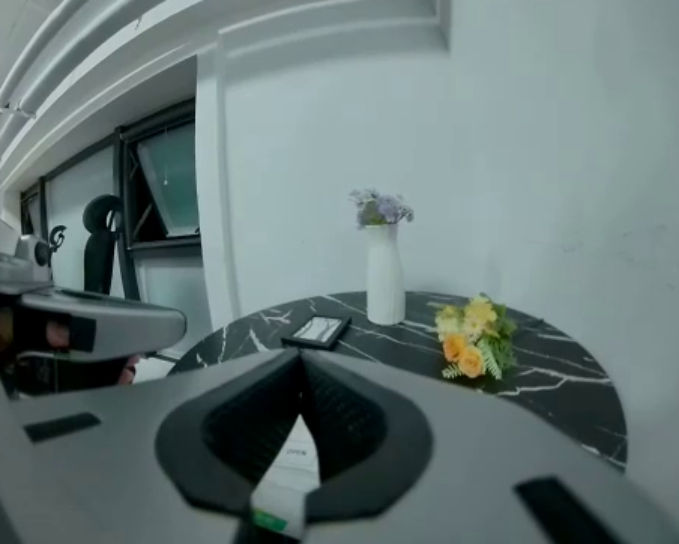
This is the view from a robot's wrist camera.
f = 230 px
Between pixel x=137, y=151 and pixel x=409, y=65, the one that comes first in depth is pixel x=409, y=65.
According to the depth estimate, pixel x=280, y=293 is 84.7 cm from the camera.
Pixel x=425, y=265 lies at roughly 79.4 cm from the camera.
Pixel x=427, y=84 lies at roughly 65.0 cm from the camera.
